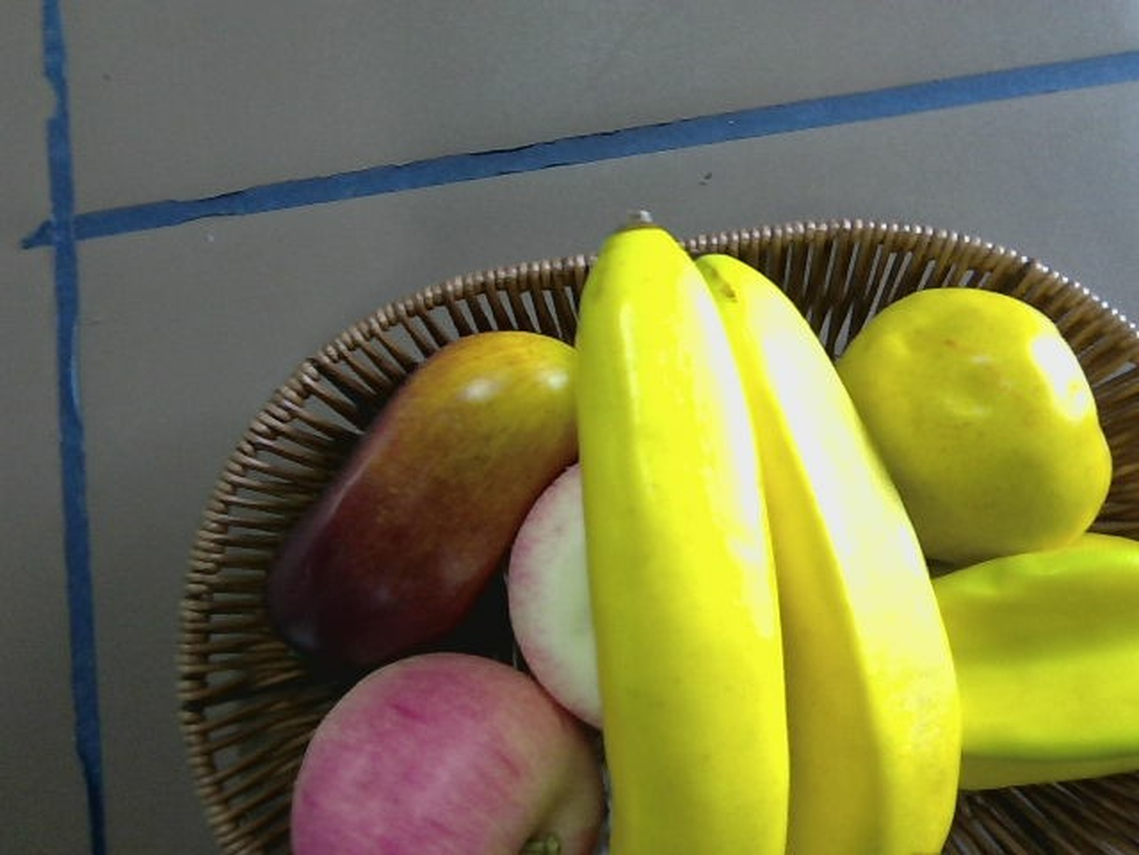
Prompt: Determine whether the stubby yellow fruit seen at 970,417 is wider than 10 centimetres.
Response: no

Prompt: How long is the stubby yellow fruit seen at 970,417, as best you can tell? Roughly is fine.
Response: Roughly 7 centimetres at its longest.

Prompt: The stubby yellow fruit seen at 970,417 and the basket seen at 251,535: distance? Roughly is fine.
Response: Somewhere around 21 centimetres.

